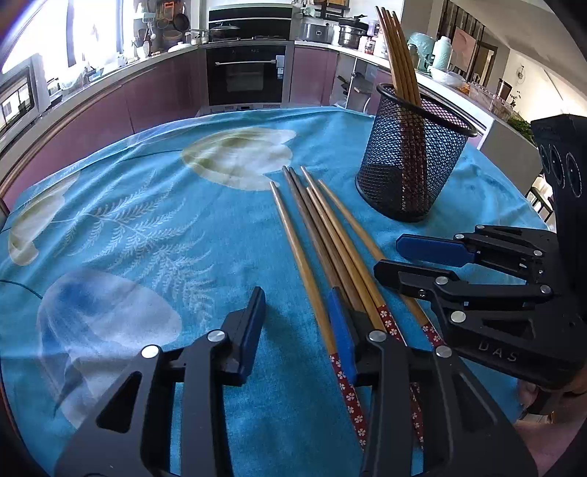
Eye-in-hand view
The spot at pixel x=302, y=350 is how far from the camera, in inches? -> 4.4 inches
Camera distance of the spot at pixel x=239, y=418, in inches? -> 3.3 inches
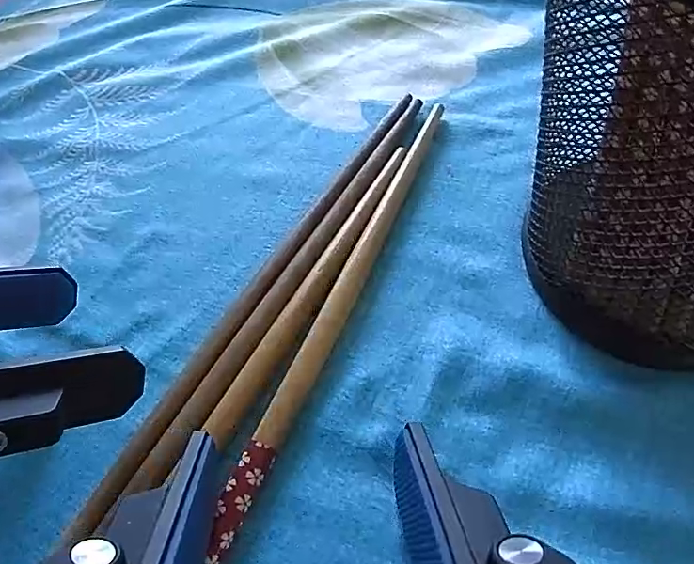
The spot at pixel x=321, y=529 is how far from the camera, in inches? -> 4.7 inches
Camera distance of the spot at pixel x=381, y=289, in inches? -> 6.4 inches
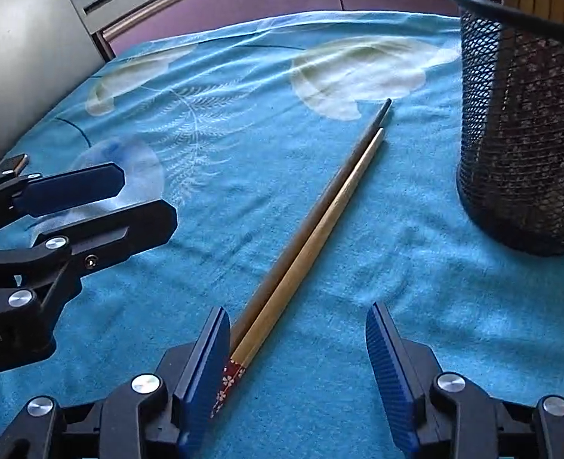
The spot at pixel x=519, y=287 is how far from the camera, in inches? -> 4.7 inches
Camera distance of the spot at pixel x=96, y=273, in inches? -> 7.7 inches
